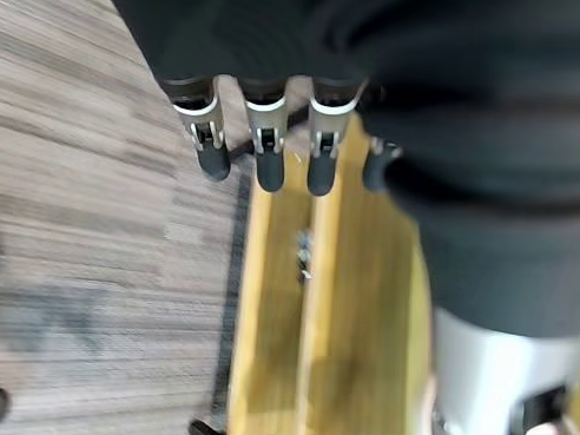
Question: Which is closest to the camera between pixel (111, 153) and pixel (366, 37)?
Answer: Pixel (366, 37)

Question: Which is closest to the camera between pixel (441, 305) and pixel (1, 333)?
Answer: Pixel (441, 305)

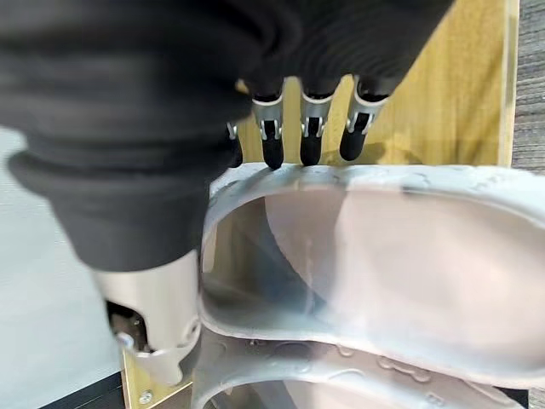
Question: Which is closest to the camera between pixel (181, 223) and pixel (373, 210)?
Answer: Pixel (181, 223)

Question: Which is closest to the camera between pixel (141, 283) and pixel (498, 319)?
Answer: Pixel (141, 283)

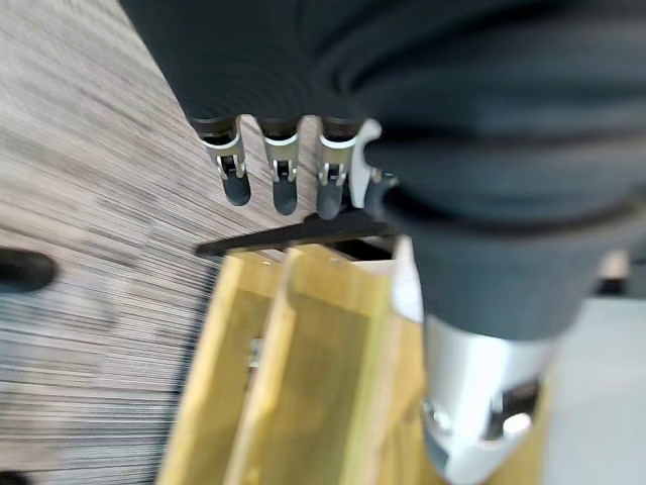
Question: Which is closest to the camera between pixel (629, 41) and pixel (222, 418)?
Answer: Pixel (629, 41)

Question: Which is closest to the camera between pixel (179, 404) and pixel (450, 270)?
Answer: Pixel (450, 270)

